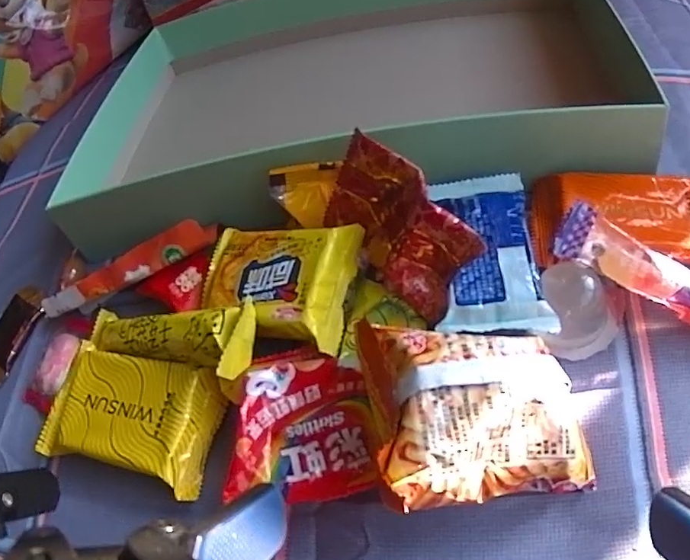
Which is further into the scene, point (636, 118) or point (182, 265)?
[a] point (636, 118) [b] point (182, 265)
b

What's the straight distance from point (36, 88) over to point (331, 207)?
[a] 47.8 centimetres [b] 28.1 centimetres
a

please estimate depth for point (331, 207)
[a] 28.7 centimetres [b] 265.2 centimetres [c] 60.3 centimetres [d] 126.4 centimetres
a

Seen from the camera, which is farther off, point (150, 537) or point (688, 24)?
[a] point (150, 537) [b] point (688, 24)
b

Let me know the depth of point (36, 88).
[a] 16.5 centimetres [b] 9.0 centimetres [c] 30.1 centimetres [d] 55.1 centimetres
d

